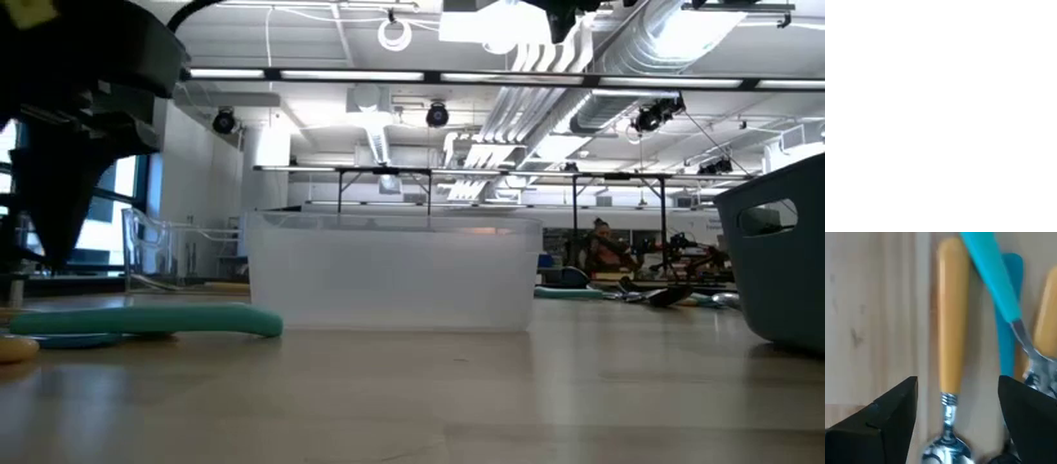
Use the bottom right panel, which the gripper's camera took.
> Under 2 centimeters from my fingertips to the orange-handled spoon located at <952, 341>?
Nope.
